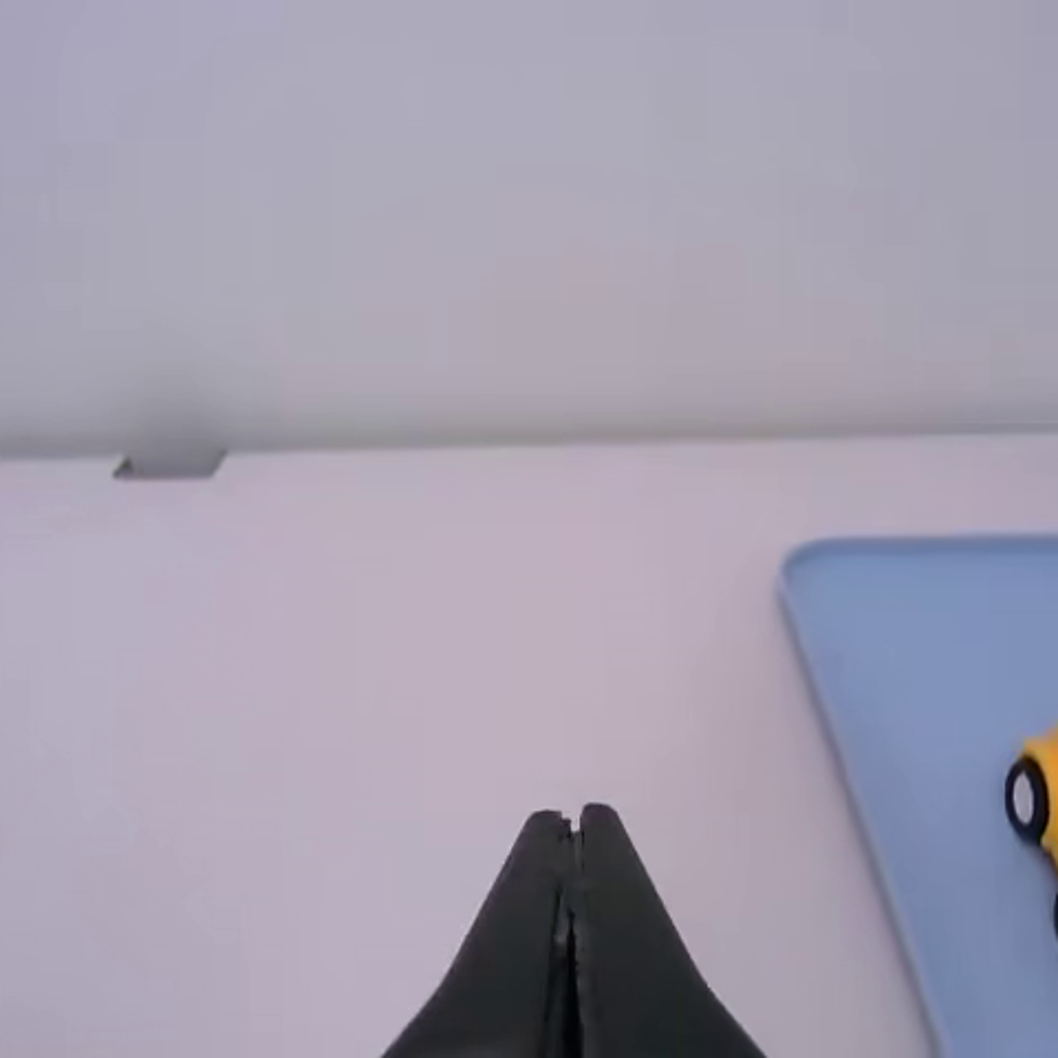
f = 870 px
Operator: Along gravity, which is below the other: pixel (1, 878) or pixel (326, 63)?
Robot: pixel (1, 878)
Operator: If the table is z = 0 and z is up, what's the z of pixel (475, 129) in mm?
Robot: 188
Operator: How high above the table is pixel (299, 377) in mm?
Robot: 40
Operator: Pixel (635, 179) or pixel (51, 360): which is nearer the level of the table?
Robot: pixel (51, 360)
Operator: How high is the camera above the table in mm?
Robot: 269
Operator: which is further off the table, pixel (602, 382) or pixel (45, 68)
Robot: pixel (45, 68)
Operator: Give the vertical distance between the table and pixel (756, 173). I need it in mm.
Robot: 161
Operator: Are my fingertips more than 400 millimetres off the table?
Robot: No
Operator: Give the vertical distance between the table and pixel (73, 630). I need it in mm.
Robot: 0
